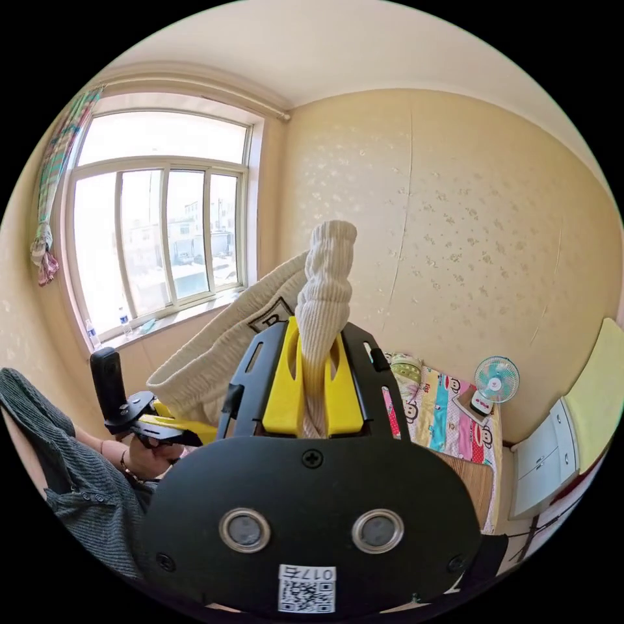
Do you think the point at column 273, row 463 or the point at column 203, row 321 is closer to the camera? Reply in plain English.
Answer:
The point at column 273, row 463 is closer to the camera.
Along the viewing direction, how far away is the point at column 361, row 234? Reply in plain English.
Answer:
130 cm or so.
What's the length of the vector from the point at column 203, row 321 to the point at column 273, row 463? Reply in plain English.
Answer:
Estimated: 131 cm.
